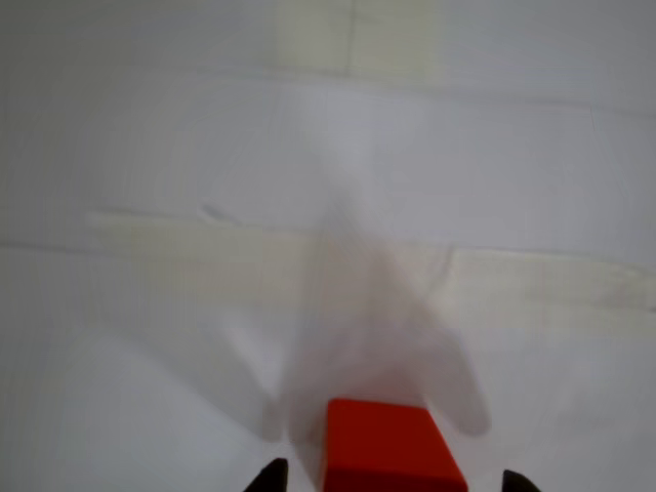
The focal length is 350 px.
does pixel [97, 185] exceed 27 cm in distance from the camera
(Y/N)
N
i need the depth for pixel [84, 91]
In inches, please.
Somewhere near 6.3 in.
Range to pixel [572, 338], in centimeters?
Approximately 13.8 cm.
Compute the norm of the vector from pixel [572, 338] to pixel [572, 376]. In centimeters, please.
About 1.5 cm, straight-line.
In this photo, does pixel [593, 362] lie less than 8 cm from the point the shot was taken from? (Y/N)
N
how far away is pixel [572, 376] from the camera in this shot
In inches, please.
About 5.4 in.
